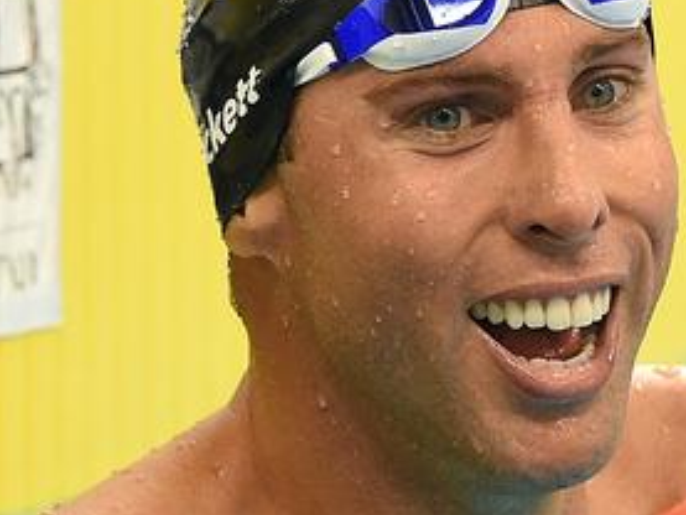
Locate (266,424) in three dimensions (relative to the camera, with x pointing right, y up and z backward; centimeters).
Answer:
(-8, -18, -812)

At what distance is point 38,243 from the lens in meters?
10.2

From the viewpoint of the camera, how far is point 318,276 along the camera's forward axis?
775cm

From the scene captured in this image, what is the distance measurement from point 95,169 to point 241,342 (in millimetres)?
599

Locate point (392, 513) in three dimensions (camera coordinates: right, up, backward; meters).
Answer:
(0.05, -0.26, -7.97)

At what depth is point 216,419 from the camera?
27.3ft

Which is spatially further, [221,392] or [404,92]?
[221,392]

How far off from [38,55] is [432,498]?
7.86 ft

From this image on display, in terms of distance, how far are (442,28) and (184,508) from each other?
81 centimetres

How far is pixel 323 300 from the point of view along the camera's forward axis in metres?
7.76

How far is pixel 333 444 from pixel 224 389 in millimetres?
3118

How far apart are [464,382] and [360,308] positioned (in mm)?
151

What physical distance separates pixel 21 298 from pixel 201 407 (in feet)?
3.09

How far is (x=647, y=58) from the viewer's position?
7760 millimetres

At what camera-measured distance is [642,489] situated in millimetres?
8441

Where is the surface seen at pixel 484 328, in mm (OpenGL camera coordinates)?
(139, -69, -7609)

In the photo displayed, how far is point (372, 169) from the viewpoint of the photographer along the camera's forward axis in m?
7.57

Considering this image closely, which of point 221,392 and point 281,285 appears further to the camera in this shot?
point 221,392

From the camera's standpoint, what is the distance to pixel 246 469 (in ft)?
26.9

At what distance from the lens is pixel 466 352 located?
756 centimetres
